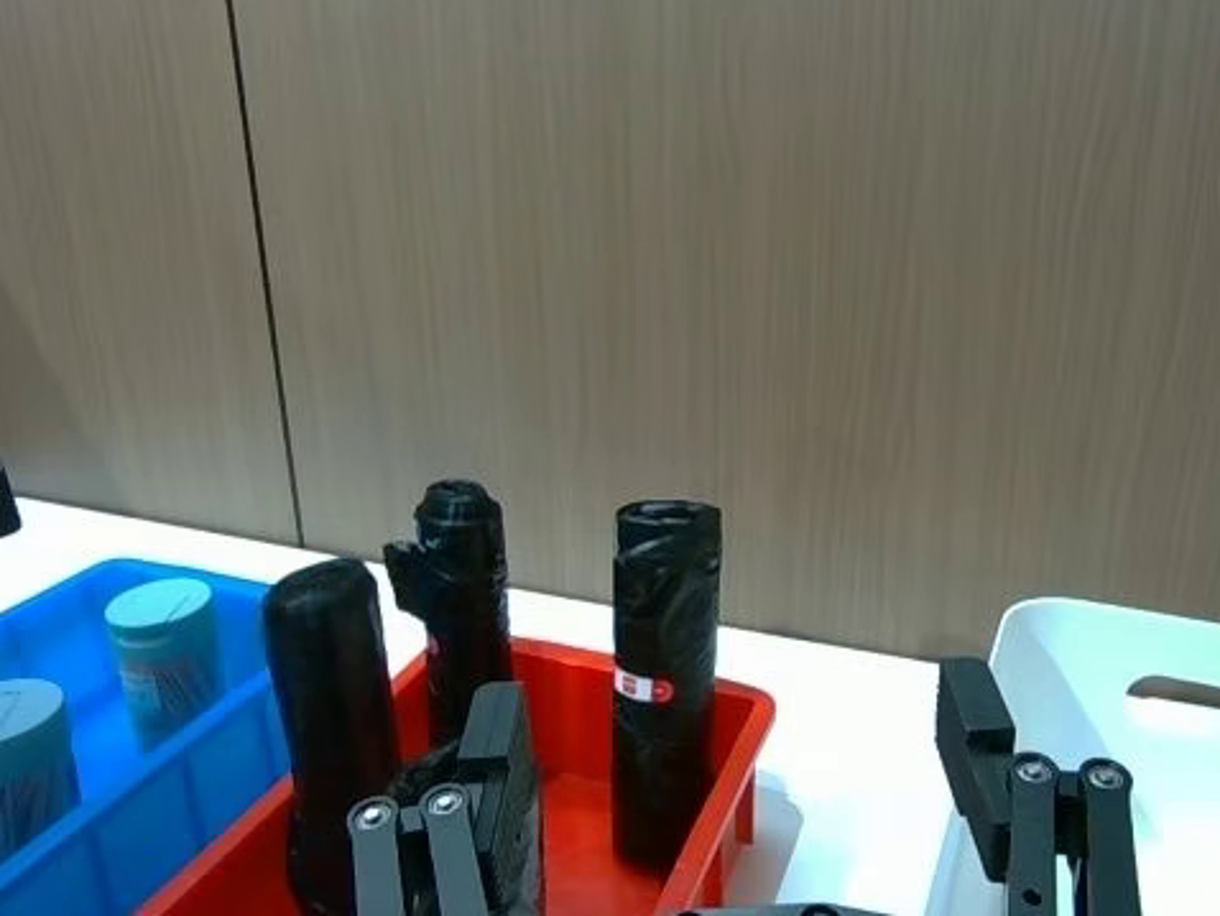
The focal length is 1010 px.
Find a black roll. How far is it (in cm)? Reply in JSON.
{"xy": [667, 565], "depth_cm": 41.5}
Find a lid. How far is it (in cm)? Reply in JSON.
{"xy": [3, 731], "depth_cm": 41.0}
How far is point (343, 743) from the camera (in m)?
0.372
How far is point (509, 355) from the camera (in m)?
0.647
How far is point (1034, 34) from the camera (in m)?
0.488
